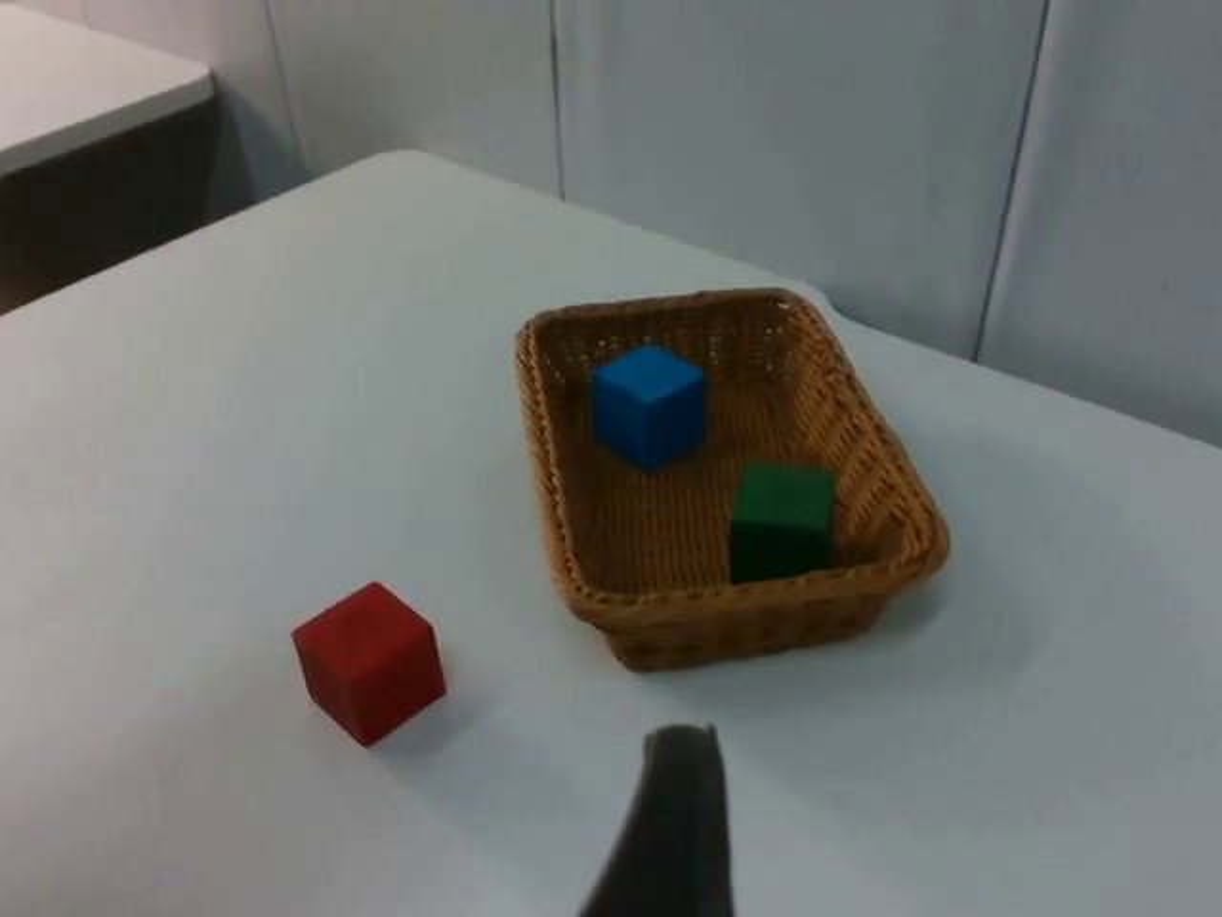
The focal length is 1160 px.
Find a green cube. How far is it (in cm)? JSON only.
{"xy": [783, 507], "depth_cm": 59.3}
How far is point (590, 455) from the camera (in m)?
0.721
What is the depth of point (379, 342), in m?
0.857
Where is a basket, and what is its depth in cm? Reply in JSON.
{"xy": [638, 539], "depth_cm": 65.8}
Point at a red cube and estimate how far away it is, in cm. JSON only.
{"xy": [371, 663], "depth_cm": 54.1}
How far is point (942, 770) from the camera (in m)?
0.540
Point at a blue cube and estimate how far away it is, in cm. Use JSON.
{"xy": [646, 392], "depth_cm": 68.2}
